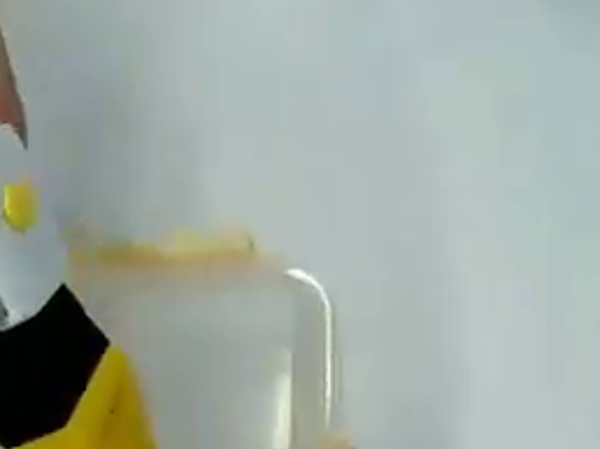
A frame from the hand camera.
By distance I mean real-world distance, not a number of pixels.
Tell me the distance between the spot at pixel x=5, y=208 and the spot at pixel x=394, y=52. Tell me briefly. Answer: 270 millimeters
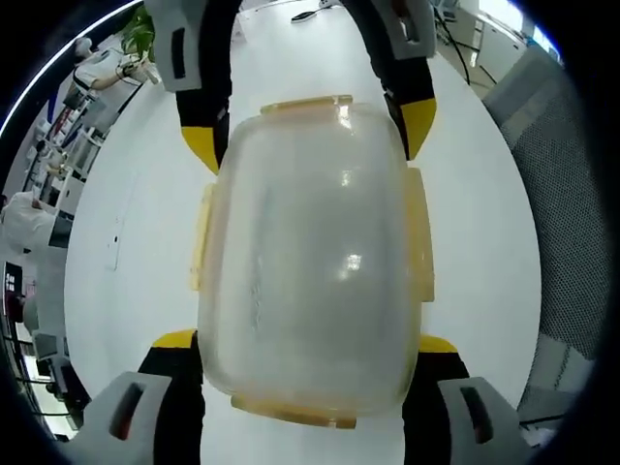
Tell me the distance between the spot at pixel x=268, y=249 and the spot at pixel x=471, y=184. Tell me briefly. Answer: 194 millimeters
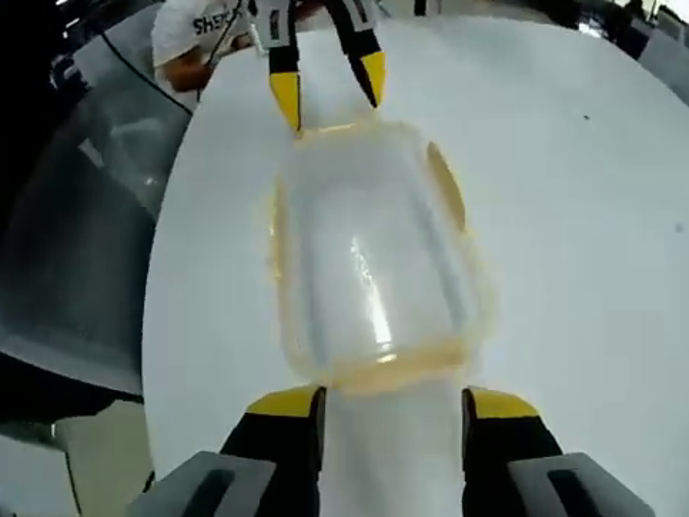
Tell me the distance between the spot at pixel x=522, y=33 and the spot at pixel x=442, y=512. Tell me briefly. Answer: 880 millimeters
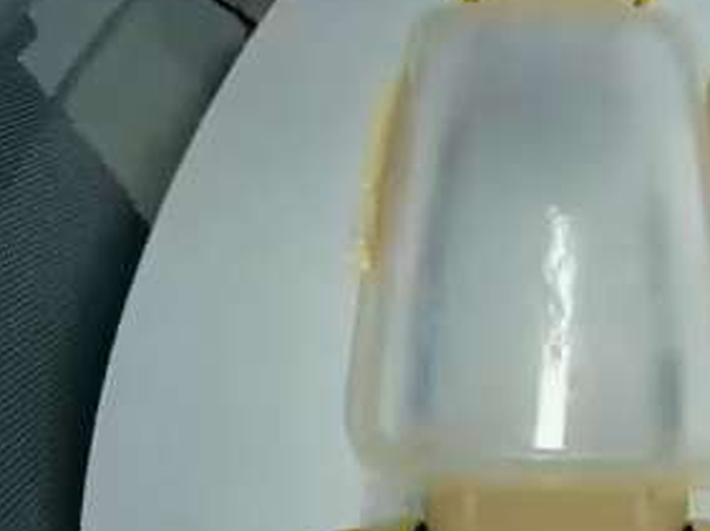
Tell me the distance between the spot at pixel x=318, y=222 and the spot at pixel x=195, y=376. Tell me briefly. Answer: 101 millimeters
